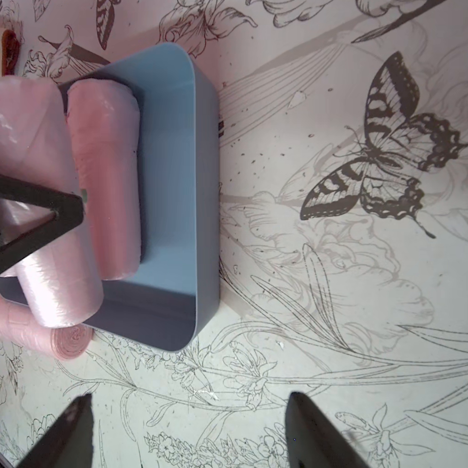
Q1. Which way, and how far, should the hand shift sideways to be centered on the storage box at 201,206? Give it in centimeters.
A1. 0.5 cm right.

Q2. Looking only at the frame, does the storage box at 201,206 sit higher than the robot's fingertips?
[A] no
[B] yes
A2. B

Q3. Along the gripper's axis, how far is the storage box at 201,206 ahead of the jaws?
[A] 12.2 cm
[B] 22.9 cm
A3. A

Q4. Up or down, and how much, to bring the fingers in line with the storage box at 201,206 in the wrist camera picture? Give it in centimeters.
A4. 1.7 cm up.

